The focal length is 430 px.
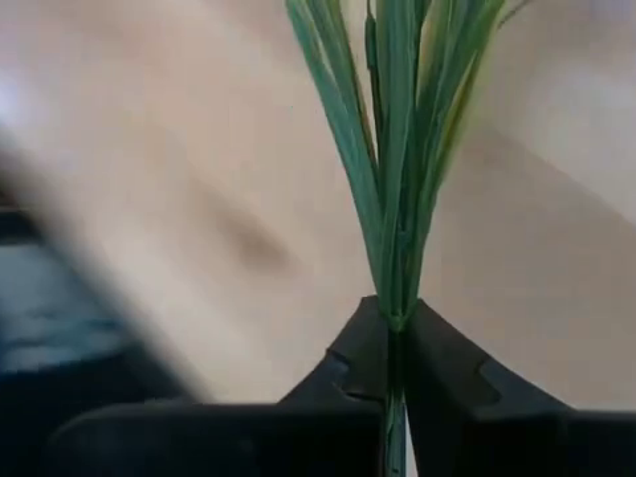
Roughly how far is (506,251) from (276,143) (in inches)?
4.28

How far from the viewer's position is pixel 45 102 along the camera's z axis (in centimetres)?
27.6

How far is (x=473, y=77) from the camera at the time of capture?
149 mm

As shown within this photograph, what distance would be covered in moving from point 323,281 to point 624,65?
5.32 inches

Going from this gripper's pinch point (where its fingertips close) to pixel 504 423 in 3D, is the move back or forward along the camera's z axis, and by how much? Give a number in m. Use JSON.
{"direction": "back", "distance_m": 0.061}

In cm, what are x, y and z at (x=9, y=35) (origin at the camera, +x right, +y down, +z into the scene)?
(-19.3, -12.9, 28.8)

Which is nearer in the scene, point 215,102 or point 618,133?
point 618,133

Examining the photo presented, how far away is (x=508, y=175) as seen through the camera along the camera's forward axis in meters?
0.147

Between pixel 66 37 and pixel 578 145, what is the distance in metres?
0.277

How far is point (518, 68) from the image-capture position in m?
0.142

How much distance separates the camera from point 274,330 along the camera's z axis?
0.204 metres

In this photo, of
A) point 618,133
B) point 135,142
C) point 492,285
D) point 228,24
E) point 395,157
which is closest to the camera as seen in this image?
point 395,157

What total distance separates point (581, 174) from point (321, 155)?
0.100m

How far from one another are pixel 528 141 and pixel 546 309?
6.0 cm

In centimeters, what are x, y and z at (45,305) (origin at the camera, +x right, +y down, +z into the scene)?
(-15.9, 4.0, 26.6)

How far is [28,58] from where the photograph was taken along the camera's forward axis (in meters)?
0.281

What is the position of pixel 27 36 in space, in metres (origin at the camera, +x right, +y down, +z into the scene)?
(-0.178, -0.124, 0.280)

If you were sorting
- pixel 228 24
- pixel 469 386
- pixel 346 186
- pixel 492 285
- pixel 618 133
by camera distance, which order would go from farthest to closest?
pixel 228 24, pixel 346 186, pixel 492 285, pixel 618 133, pixel 469 386

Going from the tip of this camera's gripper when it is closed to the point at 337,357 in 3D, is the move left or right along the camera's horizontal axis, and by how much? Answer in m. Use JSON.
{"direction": "left", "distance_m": 0.018}

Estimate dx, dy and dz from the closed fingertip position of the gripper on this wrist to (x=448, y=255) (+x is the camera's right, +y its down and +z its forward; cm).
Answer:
(2.9, -1.3, 5.2)

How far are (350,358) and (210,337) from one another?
168 mm

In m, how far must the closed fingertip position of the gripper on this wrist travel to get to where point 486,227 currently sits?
0.065

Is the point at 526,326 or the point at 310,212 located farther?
the point at 310,212

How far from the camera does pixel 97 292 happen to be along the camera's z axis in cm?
26.5

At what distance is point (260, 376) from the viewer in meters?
0.211

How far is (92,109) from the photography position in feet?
0.838
